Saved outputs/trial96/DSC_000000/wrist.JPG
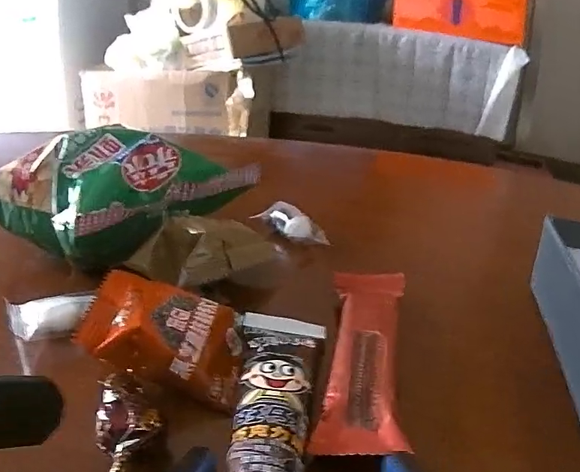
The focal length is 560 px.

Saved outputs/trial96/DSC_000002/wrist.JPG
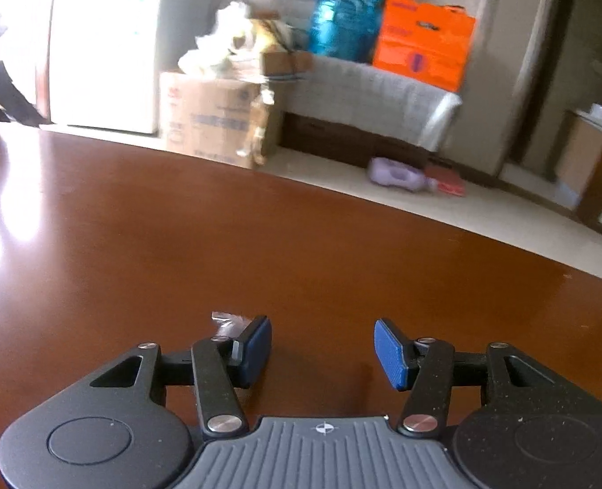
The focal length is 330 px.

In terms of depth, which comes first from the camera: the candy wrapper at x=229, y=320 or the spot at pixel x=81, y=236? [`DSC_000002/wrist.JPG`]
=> The candy wrapper at x=229, y=320
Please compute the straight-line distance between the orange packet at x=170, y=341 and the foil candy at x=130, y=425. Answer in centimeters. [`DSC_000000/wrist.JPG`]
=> About 3.8 centimeters
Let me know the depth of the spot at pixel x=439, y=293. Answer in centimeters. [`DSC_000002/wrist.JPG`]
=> About 23.4 centimeters
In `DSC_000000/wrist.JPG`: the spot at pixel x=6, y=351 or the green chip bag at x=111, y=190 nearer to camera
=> The spot at pixel x=6, y=351
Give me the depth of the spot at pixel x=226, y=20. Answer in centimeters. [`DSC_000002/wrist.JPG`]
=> About 111.8 centimeters
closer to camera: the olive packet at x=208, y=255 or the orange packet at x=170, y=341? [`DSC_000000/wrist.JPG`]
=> The orange packet
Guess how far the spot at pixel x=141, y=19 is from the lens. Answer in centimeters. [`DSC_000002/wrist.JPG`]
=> About 117.6 centimeters
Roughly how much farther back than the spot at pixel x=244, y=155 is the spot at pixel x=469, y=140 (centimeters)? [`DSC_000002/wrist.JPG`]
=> About 46.6 centimeters
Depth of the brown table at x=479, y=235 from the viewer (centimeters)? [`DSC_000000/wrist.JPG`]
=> About 34.4 centimeters
